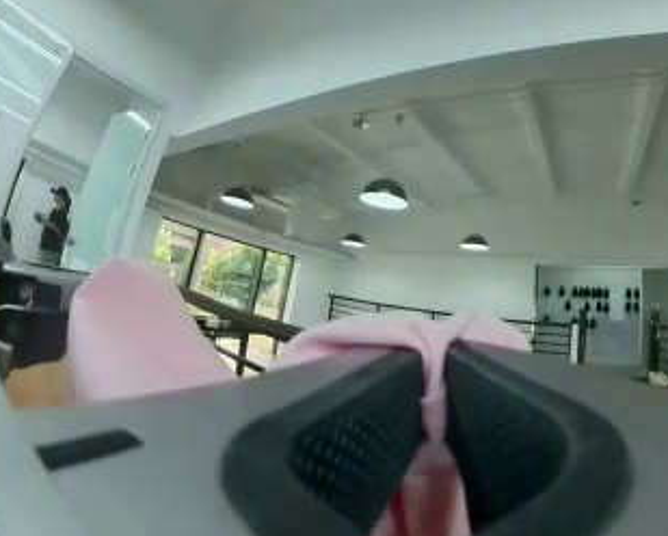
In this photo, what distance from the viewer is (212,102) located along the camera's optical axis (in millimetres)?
2710

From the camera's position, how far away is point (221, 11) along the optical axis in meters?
2.995

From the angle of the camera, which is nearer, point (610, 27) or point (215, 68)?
point (610, 27)

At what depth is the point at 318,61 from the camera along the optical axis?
182.4 cm

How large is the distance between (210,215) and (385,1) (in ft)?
18.596

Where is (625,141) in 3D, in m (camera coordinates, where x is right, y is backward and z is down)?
(4.331, -3.361, -1.707)

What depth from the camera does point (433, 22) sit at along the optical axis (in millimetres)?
1306

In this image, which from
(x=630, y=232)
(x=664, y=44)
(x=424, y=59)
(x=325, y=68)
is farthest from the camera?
(x=630, y=232)

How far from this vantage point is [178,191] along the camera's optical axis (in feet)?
20.164

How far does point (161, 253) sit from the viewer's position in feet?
22.304

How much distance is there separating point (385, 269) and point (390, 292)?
0.552 m

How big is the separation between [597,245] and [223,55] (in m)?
6.984

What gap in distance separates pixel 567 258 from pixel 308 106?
19.847 feet

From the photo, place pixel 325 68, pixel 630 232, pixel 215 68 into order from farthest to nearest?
pixel 630 232 > pixel 215 68 > pixel 325 68

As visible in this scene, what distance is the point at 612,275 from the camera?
5289mm

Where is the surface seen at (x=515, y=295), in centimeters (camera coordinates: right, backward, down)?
(362.7, -611.0, 70.7)

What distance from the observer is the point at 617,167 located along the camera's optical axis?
405.9 cm

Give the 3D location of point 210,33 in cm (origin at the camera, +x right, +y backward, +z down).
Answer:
(-149.0, -299.5, -238.5)

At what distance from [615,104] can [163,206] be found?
7753 millimetres

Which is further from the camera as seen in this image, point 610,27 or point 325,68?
point 325,68

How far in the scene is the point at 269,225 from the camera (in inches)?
273.53

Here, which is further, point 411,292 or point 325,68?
point 411,292

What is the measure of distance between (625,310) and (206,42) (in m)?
8.283
